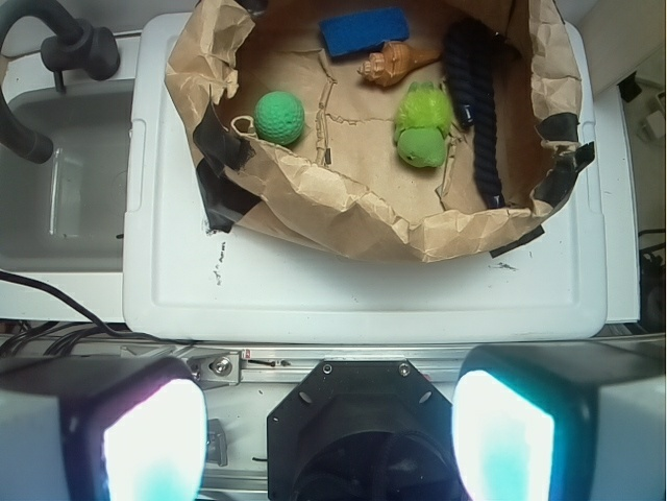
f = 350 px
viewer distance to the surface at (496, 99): 28 cm
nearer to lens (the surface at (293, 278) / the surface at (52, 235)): The surface at (293, 278)
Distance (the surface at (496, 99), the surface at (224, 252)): 26 cm
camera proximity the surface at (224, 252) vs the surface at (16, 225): The surface at (224, 252)
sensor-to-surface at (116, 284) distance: 30 cm
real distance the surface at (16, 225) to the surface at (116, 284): 14 cm
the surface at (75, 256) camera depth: 32 cm
